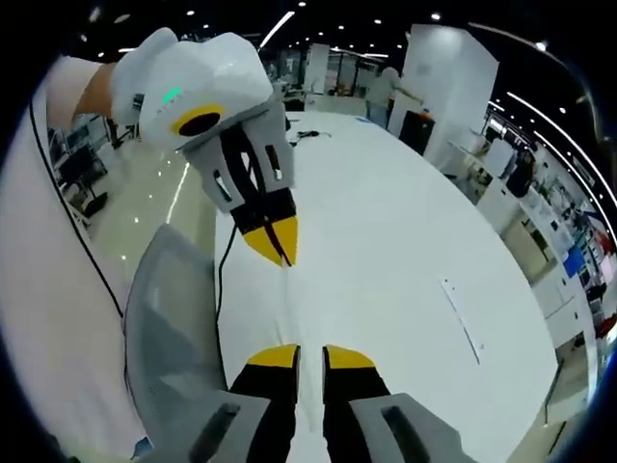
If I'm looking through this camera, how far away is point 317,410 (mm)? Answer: About 281 millimetres from the camera.
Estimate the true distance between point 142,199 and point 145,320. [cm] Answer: roughly 250.0 centimetres
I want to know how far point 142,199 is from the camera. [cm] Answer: Maybe 183.3 centimetres.
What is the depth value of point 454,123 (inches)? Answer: Roughly 67.6 inches.
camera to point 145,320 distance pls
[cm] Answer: 24.1 centimetres.
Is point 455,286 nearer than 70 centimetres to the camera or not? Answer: Yes.
